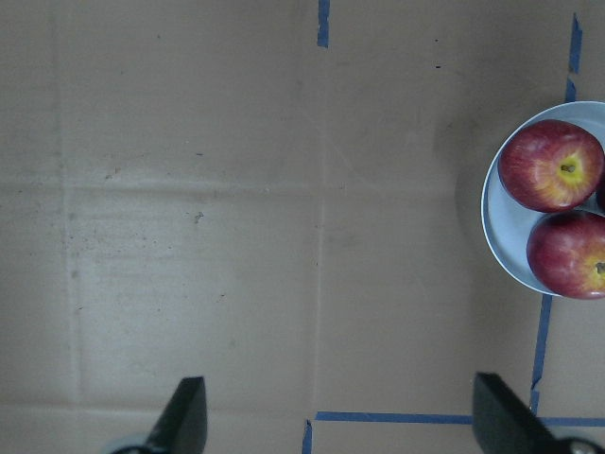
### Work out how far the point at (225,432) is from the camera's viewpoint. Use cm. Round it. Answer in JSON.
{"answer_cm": 47}

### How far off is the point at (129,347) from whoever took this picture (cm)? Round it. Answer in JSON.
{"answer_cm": 45}

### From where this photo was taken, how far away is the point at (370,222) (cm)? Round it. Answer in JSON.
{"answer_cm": 43}

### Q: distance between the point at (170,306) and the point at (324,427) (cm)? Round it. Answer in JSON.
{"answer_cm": 21}

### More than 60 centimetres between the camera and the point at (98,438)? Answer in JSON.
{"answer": false}

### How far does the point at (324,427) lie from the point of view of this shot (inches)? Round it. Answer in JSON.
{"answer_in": 18}

